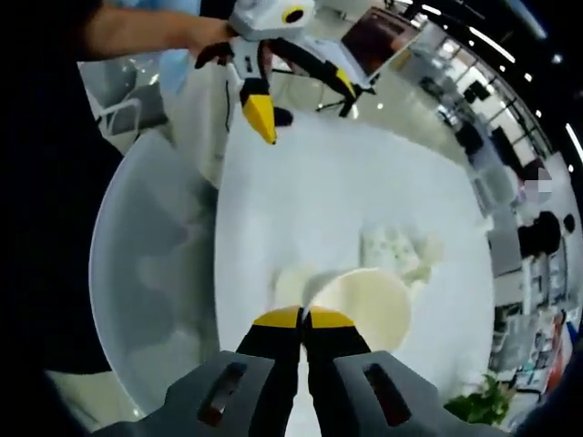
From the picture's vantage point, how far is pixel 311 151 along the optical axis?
458 mm

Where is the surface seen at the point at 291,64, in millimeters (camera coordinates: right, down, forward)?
(-13, -217, 202)

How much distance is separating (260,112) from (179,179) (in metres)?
0.246

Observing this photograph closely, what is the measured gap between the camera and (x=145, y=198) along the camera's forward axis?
0.723 feet

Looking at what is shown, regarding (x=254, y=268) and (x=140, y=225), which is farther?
(x=254, y=268)

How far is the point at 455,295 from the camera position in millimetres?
461

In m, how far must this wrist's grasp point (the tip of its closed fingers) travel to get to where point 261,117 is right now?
0.154

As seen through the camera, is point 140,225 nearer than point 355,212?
Yes

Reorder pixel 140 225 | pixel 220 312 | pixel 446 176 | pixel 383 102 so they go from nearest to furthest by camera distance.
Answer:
pixel 140 225 < pixel 220 312 < pixel 446 176 < pixel 383 102

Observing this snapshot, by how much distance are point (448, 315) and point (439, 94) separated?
574.8cm

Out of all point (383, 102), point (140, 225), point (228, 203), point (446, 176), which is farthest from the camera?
point (383, 102)

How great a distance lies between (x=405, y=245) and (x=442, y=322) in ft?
1.075

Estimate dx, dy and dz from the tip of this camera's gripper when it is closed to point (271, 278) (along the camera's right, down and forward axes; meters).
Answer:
(-0.065, 0.048, 0.206)

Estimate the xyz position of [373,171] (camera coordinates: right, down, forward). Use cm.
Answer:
(19.9, -13.7, 50.0)

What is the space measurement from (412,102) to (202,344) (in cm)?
432.7

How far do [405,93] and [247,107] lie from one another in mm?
4315

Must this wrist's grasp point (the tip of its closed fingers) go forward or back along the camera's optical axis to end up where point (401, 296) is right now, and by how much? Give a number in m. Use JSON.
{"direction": "back", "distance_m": 0.024}

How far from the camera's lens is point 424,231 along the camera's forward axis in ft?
1.613

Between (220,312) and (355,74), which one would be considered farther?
(355,74)

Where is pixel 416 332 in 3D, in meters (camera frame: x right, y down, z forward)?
(0.302, 0.295, 0.377)

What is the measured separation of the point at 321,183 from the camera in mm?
433

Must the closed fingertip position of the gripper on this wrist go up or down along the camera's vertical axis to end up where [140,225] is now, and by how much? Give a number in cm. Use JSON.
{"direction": "up", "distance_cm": 4.8}

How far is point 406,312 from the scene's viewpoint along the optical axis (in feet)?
0.335

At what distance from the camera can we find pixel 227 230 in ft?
1.107

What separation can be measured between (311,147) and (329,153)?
50 mm

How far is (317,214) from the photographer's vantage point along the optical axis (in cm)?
40.3

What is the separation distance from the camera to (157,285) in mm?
237
